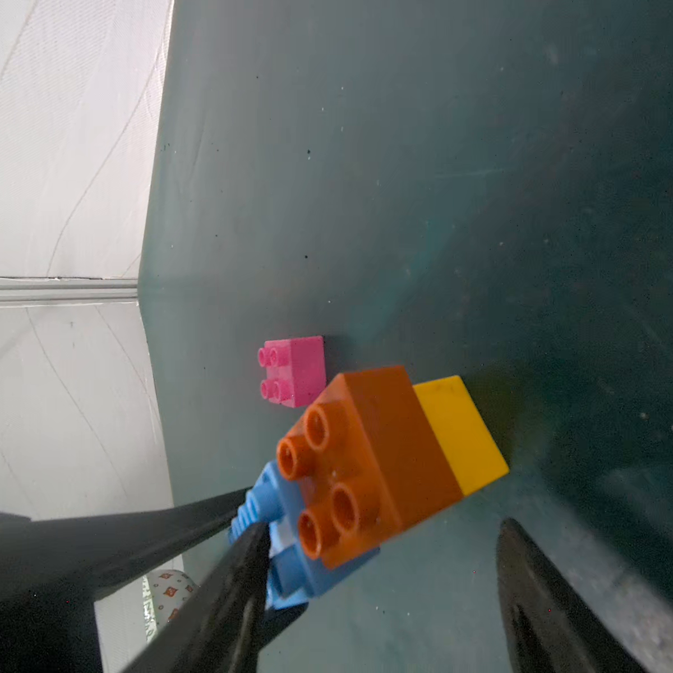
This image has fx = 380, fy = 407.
Move the end effector until it points at the yellow lego brick at x=465, y=440 — how far in each direction, sideways and vertical, in inches? Roughly is fine. Number only. Count left and down as positive.
(-1, 0)
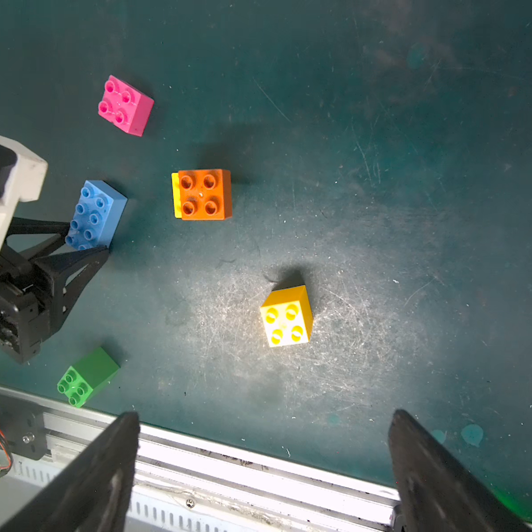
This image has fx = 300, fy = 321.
Move the end effector until it points at the pink brick at x=123, y=106 — how far in each direction, sideways and vertical, in inches? Roughly is fine. Number only. Use signs: + is left and down.
(4, -3)
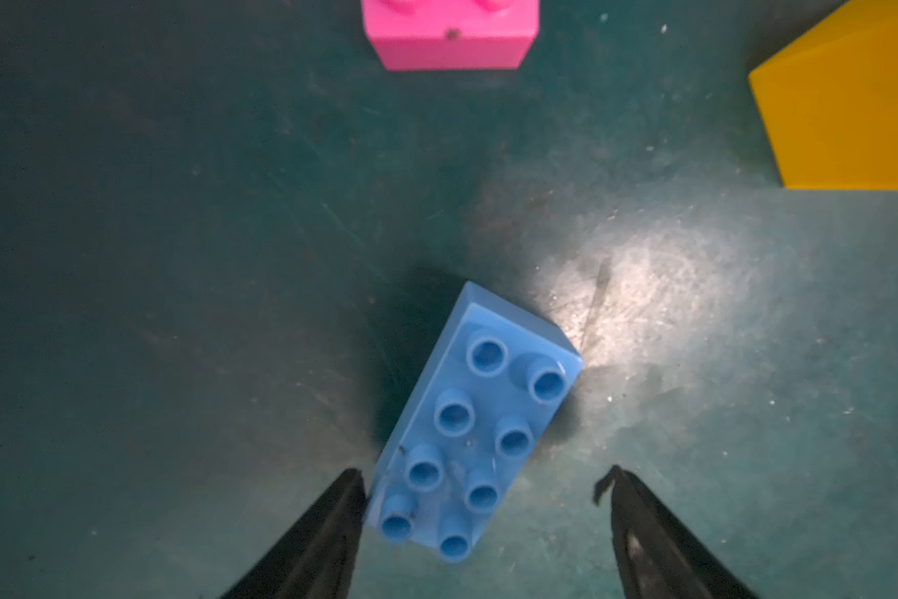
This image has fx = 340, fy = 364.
Move the end effector until it points at the pink square studded plastic brick at x=425, y=35 — how far in each direction, sideways and vertical, in inches? Roughly is fine. Number only. Use signs: + is left and down.
(0, -4)
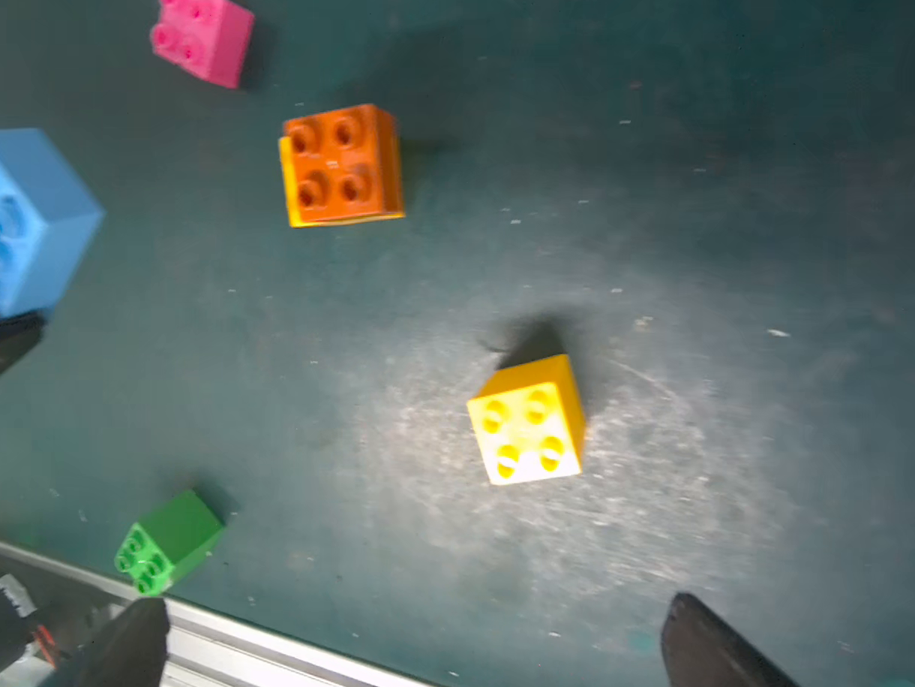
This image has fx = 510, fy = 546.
Move the end effector until it points at the orange brick at x=338, y=148 — how far in each direction, sideways and vertical, in inches? Roughly is fine. Number only. Positive means left and down.
(1, -3)
